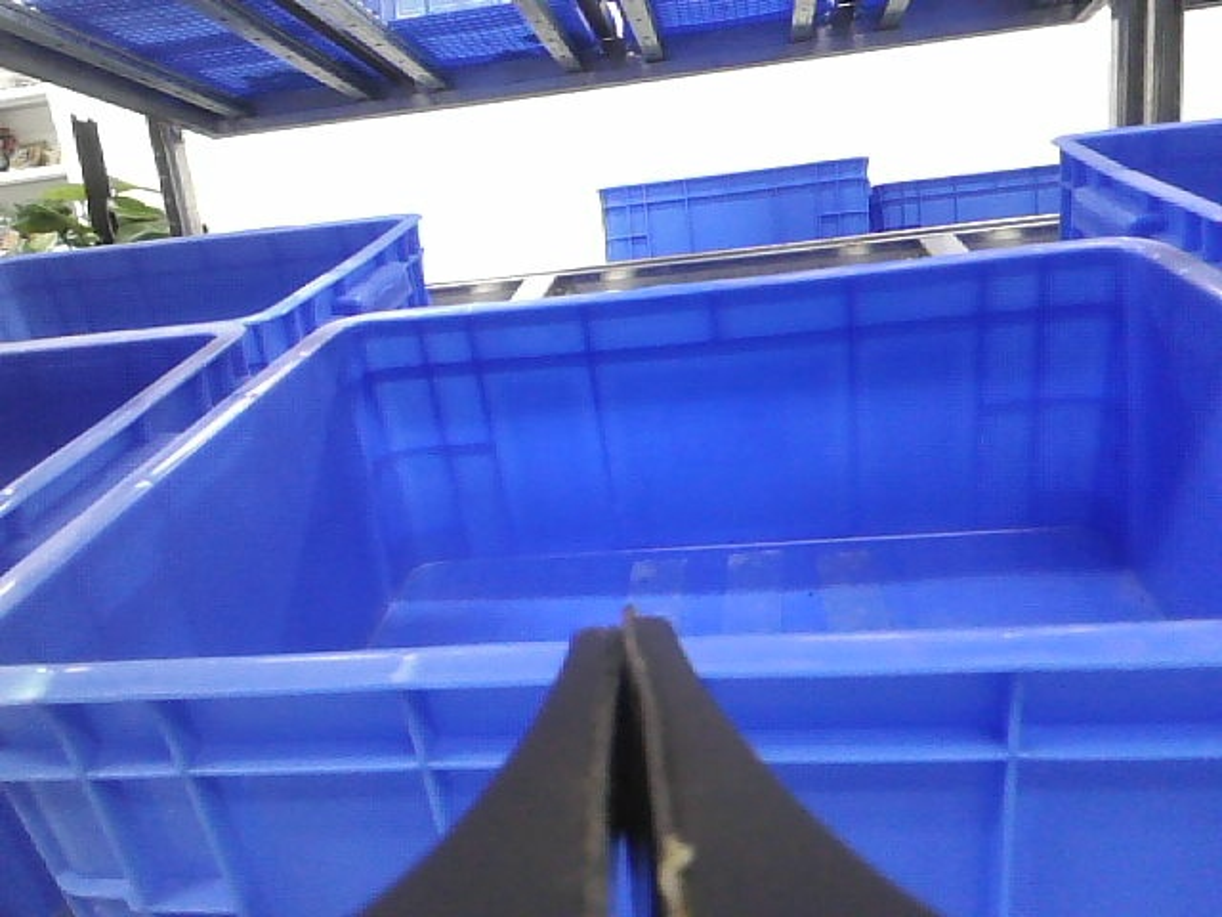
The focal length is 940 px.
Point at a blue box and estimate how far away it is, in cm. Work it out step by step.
Position in the image: (821, 199)
Opposite edges: (606, 226), (869, 194)
Size in pixels = sqrt((869 - 606)^2 + (226 - 194)^2) = 265 px
Actual size: about 41.7 cm
Distance from the camera = focal length * actual size / size in pixels = 940 * 41.7 / 265 = 147.9 cm
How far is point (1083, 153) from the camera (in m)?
0.692
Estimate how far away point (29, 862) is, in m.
0.277
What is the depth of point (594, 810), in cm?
7.4
